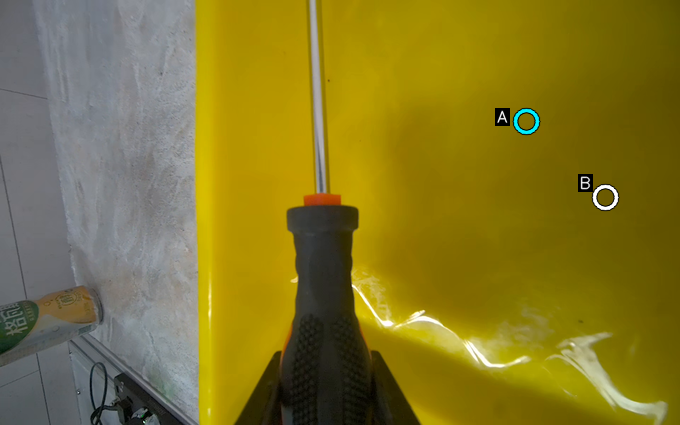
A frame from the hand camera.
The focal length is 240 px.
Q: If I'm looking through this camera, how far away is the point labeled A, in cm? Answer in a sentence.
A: It's about 9.8 cm away.
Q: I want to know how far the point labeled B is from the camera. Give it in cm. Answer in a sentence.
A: I'd say 9.0 cm.
